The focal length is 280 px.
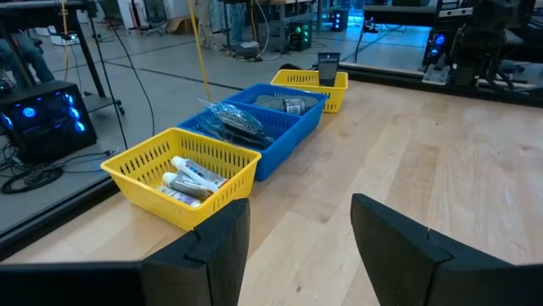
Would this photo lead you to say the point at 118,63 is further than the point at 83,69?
Yes

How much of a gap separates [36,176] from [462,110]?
238.5 cm

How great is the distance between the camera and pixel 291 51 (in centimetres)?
466.0

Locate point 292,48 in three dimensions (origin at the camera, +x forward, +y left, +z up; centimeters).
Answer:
(473.1, -32.0, 184.0)

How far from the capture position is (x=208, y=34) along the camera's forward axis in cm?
504.0

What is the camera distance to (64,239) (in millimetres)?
296

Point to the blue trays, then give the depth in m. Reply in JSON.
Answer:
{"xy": [284, 149], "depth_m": 0.394}

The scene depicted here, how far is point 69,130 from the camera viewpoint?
2.083 metres

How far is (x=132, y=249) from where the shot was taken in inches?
11.13

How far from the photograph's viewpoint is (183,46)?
17.380ft

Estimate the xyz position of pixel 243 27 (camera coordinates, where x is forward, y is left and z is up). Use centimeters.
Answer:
(475.7, 53.2, 222.2)

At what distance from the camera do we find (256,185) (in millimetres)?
368

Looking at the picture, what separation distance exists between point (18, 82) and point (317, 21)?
4.679 metres

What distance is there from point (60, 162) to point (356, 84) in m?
2.194

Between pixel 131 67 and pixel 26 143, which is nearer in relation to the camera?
pixel 26 143

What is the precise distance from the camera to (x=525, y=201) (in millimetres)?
329

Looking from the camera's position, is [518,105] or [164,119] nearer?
[518,105]

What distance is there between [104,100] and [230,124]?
295.1cm
